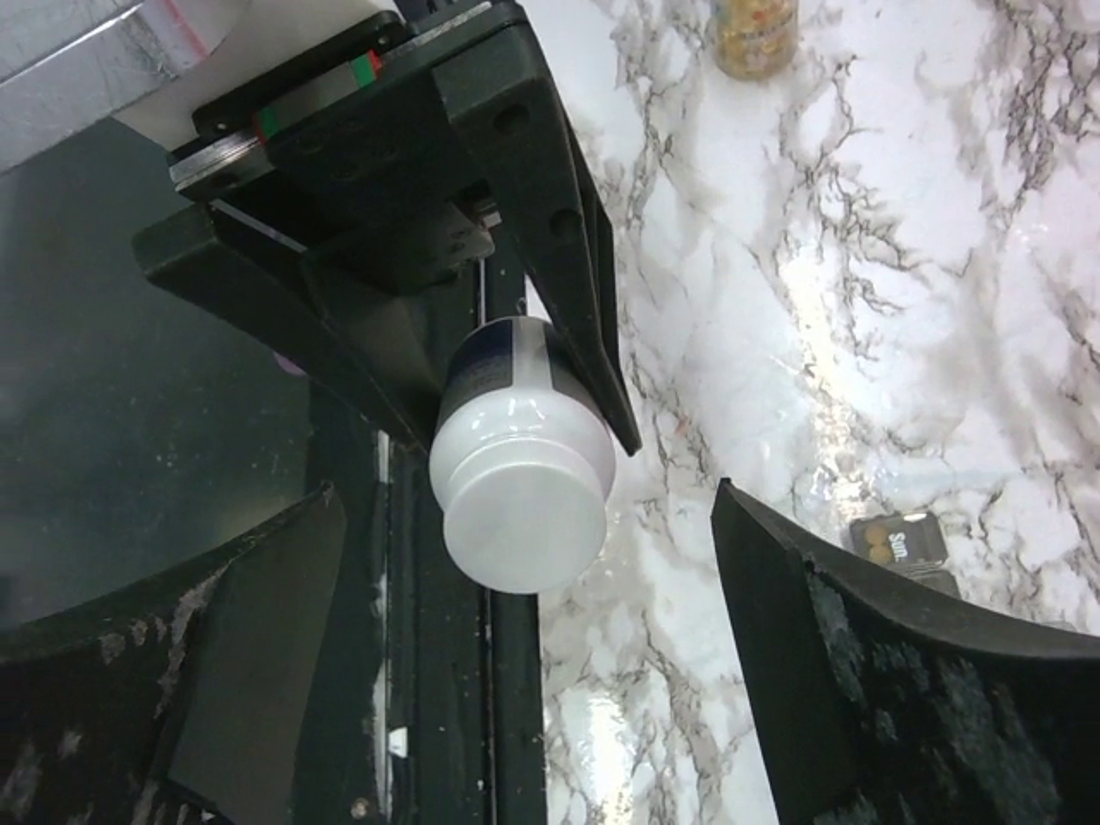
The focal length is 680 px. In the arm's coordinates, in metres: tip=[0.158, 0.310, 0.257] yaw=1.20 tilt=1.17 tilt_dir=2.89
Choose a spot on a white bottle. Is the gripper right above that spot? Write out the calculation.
White bottle: pixel (521, 451)
Where the gripper would land: (537, 509)
Error right in the image ≈ -0.002 m
Error up in the image ≈ 0.013 m
Image right, in the arm's axes = (cos(yaw), sin(yaw)) = (cos(1.20), sin(1.20)) = (0.362, 0.932)
Image up, in the arm's axes = (-sin(yaw), cos(yaw)) = (-0.932, 0.362)
Move = error right × image right + error up × image up = -0.002 × (0.362, 0.932) + 0.013 × (-0.932, 0.362) = (-0.013, 0.003) m
Target = tip + move = (0.158, 0.310) + (-0.013, 0.003) = (0.145, 0.313) m
Length of the move = √((-0.013)² + 0.003²) = 0.013 m
Lined up (within 0.02 m)? 0.013 < 0.02, so yes
